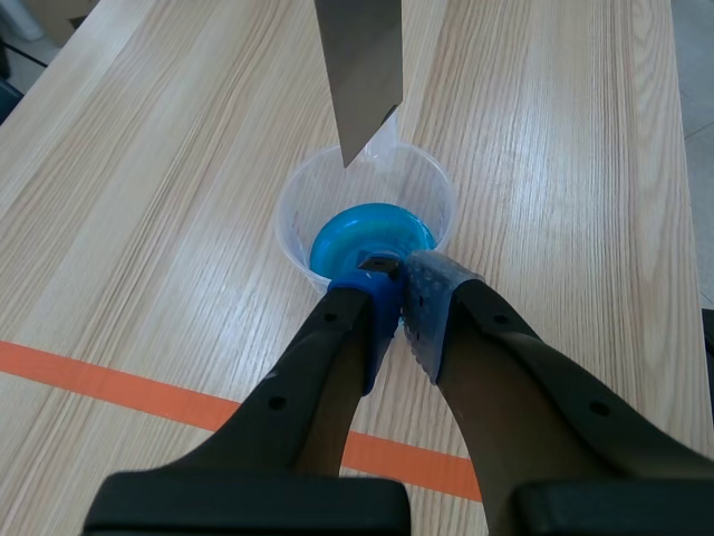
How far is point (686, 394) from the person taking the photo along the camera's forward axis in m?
0.247

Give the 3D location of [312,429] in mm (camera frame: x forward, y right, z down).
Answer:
(67, -7, 23)

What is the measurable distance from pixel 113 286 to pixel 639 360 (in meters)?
0.355

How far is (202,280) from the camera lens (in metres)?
0.315

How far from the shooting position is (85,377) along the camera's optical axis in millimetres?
287

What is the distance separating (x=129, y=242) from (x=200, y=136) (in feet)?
0.374

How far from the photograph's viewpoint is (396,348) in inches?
10.86

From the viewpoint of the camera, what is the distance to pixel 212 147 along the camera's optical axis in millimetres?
376

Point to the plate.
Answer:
[359,67]

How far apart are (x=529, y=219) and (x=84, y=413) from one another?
0.324m

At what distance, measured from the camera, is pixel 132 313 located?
30.8cm

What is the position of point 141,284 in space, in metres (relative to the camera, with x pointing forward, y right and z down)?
(0.318, -0.160, 0.006)

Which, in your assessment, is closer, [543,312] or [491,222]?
[543,312]

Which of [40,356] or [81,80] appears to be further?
[81,80]

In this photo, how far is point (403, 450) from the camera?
248 millimetres

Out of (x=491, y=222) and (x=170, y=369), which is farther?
(x=491, y=222)

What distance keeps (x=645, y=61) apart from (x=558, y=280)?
0.235 metres

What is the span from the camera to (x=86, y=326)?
30.6 cm
